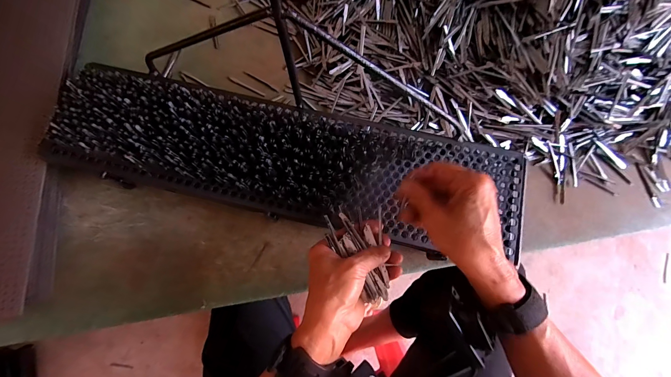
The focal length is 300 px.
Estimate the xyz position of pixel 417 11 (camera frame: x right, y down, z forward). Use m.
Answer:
(0.122, -0.264, 0.447)

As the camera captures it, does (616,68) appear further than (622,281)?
No

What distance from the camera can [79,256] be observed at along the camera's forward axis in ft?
1.334

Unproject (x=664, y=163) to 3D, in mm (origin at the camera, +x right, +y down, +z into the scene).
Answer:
(503, -38, 457)

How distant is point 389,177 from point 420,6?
0.272m

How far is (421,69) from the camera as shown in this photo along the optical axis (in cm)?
44.3

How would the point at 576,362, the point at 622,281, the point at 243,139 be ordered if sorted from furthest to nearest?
the point at 622,281
the point at 243,139
the point at 576,362

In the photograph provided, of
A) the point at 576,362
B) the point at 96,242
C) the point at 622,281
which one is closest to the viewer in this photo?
the point at 576,362

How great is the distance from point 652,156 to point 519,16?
11.85 inches

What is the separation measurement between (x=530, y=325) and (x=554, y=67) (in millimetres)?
344

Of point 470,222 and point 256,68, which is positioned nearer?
point 470,222

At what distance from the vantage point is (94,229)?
16.49 inches

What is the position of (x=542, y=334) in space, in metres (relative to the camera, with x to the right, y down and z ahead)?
(0.166, 0.117, 0.241)

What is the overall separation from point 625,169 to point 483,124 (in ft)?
0.730

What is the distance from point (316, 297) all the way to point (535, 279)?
97.2 cm

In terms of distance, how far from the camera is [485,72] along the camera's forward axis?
42.2cm

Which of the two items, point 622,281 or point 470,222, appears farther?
point 622,281

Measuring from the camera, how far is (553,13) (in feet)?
1.321

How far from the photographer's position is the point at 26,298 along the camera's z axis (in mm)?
370

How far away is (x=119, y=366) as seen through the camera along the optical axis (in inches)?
34.82

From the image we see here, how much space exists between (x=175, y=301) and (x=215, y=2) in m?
0.497

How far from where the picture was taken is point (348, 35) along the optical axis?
47.8 cm

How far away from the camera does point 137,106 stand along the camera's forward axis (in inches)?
15.11
